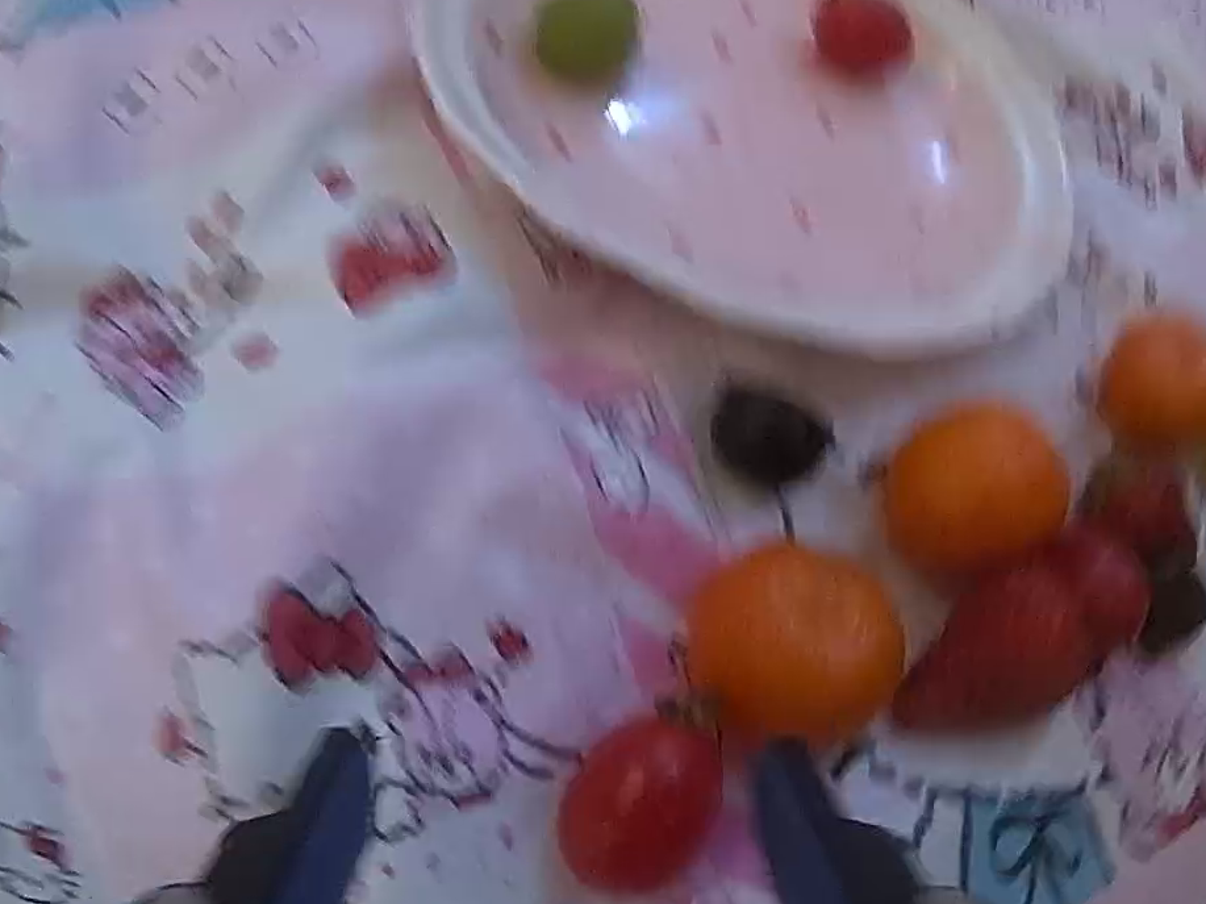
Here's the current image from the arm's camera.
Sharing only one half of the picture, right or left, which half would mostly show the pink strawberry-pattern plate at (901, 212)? Right.
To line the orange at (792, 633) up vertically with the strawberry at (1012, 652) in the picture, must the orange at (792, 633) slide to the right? Yes.
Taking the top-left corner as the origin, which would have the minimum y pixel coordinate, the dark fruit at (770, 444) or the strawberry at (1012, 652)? The dark fruit.
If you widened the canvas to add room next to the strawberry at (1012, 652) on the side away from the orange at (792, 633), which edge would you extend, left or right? Right.
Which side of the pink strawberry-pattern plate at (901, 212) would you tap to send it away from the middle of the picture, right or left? Left.
